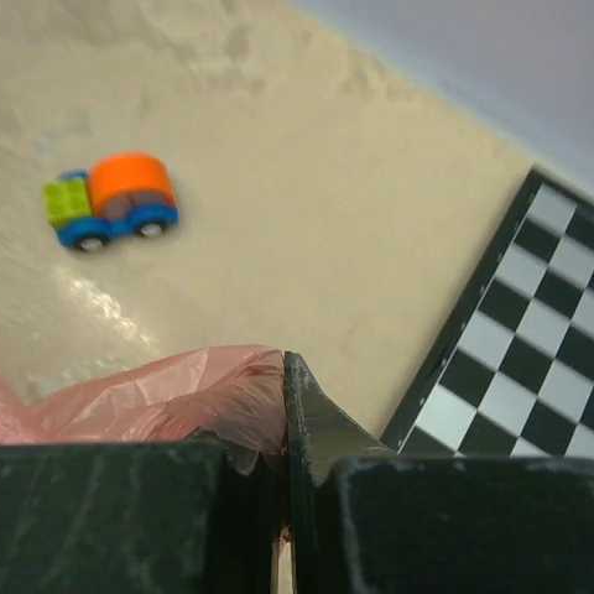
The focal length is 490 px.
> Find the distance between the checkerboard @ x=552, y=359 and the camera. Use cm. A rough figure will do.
Around 38 centimetres.
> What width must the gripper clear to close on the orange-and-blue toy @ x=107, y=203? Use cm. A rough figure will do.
Around 6 centimetres.
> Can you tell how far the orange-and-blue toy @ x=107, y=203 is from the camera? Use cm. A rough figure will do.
Around 36 centimetres.
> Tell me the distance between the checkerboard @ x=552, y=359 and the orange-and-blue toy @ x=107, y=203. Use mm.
Around 365 millimetres.
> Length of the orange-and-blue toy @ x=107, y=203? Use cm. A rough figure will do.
Around 9 centimetres.
